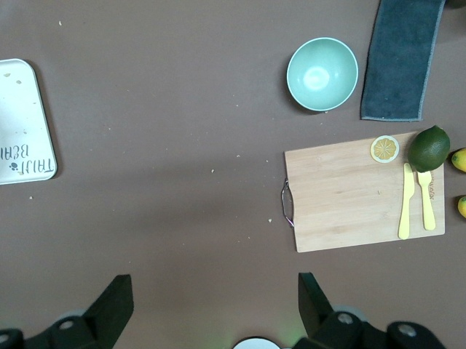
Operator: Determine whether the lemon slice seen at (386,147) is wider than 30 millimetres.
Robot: Yes.
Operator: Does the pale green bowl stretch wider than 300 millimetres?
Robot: No.
